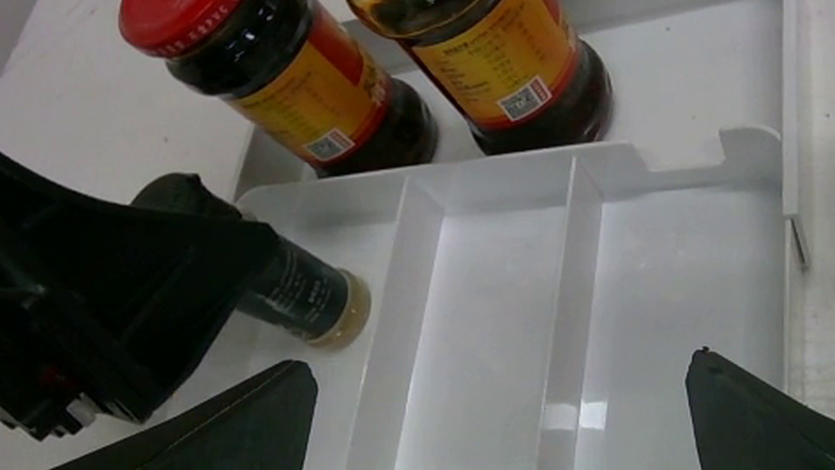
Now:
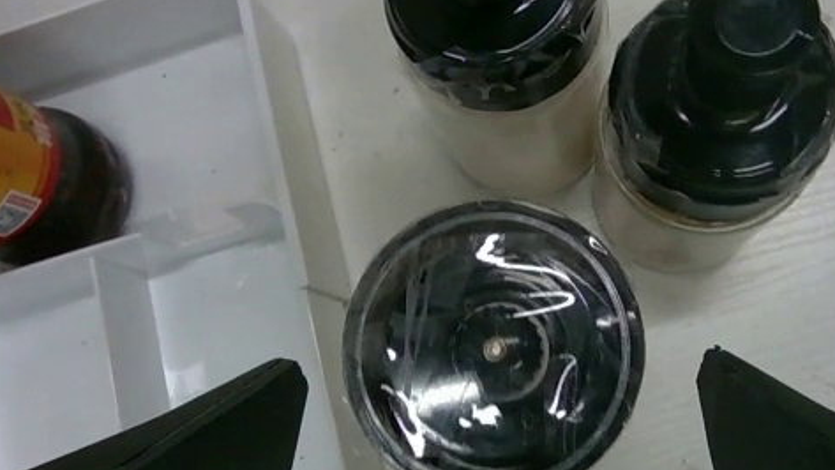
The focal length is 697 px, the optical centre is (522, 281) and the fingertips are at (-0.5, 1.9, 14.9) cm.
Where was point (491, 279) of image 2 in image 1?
out of view
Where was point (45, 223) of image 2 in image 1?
[542, 122]
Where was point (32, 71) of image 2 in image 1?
[574, 9]
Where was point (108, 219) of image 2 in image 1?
[587, 138]
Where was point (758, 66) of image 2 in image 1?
out of view
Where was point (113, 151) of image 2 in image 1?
[610, 83]
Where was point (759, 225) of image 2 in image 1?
out of view
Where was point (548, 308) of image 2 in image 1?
out of view
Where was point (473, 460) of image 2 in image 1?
out of view
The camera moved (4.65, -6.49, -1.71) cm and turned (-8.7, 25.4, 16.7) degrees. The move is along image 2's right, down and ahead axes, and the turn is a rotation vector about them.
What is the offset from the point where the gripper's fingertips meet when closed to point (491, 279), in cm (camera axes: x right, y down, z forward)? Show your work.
Match in image 1: out of view, so can't triangulate
Depth by eye ≈ 14.4 cm
Right of the camera = (x - centre x) * depth / focal length = (491 - 522) * 14.4 / 697 = -0.6 cm
Down from the camera = (y - centre y) * depth / focal length = (279 - 281) * 14.4 / 697 = 0.0 cm
From the fingertips = (right, down, depth) - fingertips = (-0.6, 0.0, 14.4) - (-0.5, 1.9, 14.9) = (-0.1, -1.9, -0.5) cm
Between the fingers? maybe
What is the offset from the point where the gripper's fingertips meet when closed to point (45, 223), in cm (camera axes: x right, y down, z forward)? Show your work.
Match in image 1: (542, 122)
Lens distortion: small
Corrected for the turn = (542, 122) rotated by (8.7, -25.4, -16.7) degrees = (137, 32)
Disparity in y = 32 - 223 = -191 px
Pixels from centre = 32 - 281 = -249 px
Depth = (focal length * move down - pixels from centre * move ahead) / disparity = (697 * (-6.49) - (-249) * (-1.71)) / (-191) = (-4523.53 - 425.79) / (-191) = -4949.32 / (-191) = 25.9 cm
Right of the camera ≈ -18.0 cm
Down from the camera ≈ -2.2 cm
From the fingertips = (right, down, depth) - fingertips = (-18.0, -2.2, 25.9) - (-0.5, 1.9, 14.9) = (-17.5, -4.1, 11.0) cm
Between the fingers? no
